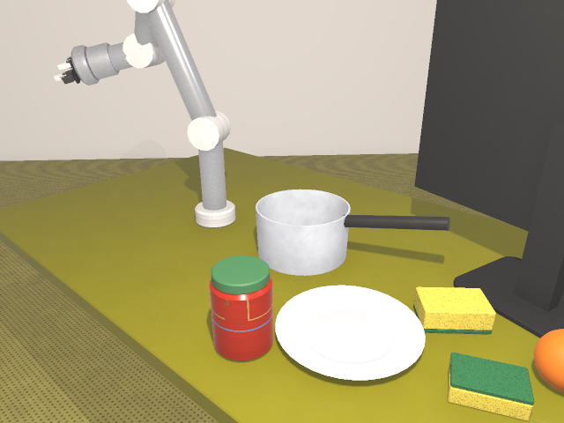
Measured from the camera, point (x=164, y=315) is 680 millimeters away.
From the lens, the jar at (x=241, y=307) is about 550 millimeters away.
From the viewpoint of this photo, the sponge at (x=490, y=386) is 509 millimeters away.
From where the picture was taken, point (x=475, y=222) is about 974 millimeters away.
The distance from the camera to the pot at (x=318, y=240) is 755 millimeters.
